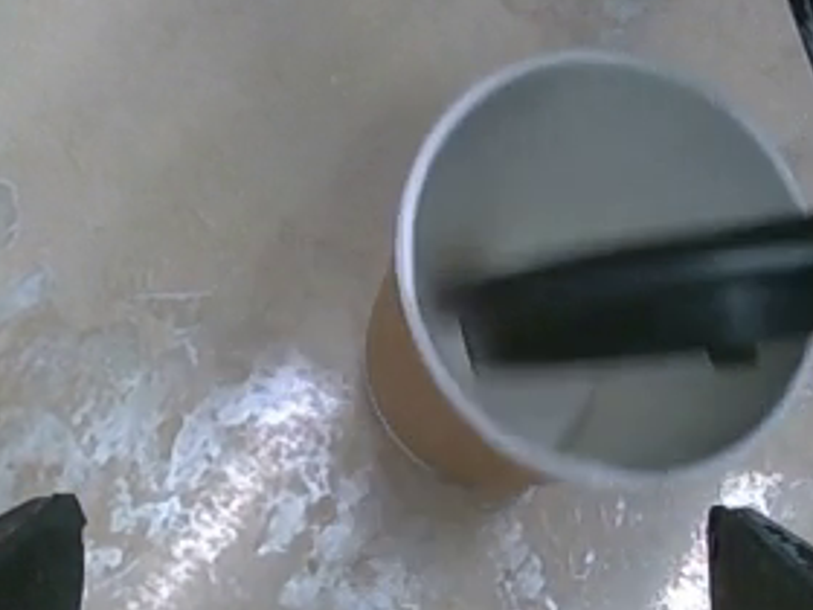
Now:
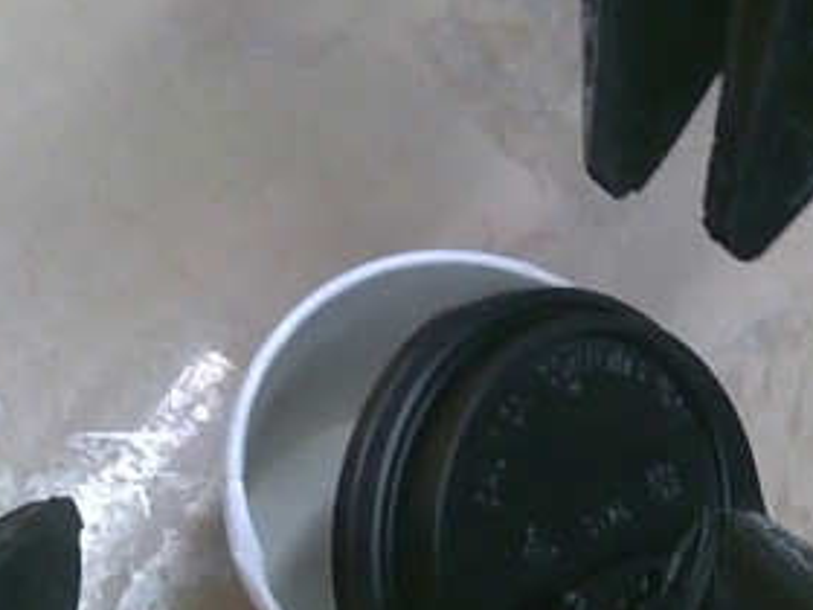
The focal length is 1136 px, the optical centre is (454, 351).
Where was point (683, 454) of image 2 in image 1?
moved
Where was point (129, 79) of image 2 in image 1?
out of view
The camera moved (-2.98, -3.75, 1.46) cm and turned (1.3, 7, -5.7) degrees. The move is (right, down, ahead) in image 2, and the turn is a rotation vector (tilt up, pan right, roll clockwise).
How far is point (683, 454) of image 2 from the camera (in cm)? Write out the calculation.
Match in image 1: it moved, so can't triangulate
Depth ~ 20.3 cm
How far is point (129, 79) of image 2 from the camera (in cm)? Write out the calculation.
Match in image 1: out of view, so can't triangulate
Depth ~ 30.0 cm
